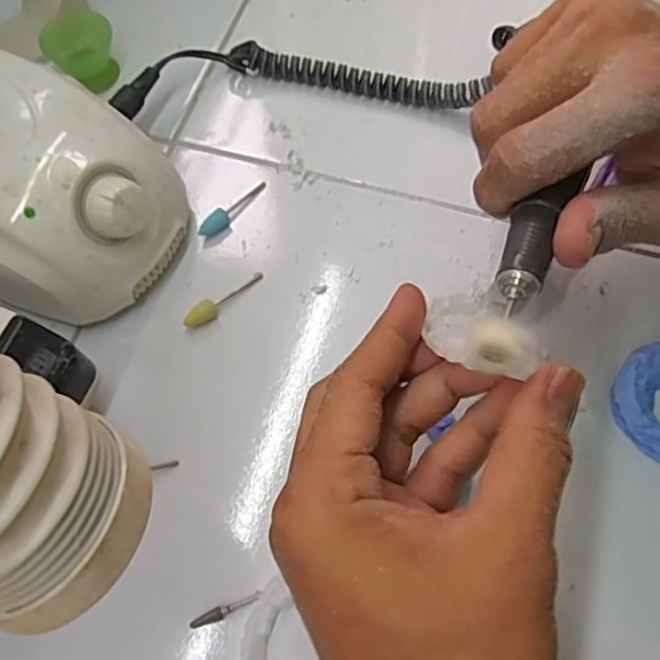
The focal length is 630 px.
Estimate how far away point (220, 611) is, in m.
0.268
